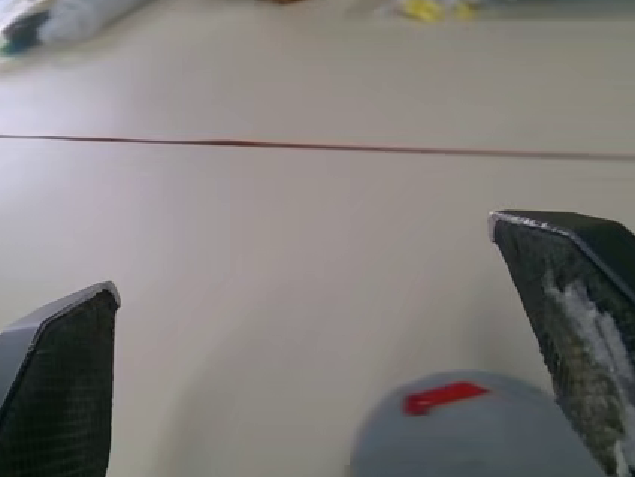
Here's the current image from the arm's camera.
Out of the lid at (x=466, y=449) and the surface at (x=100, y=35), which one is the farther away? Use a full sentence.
Given the lid at (x=466, y=449) and the surface at (x=100, y=35), the farther one from the lens is the surface at (x=100, y=35).
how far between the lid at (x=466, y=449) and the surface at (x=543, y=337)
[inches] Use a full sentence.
The estimated distance from the surface at (x=543, y=337) to the lid at (x=466, y=449) is 1.1 inches.
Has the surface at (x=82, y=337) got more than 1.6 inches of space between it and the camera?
yes
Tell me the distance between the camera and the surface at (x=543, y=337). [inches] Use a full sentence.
Measured from the camera, the surface at (x=543, y=337) is 3.5 inches away.
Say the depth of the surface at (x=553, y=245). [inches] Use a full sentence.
From the lens, the surface at (x=553, y=245) is about 3.3 inches away.
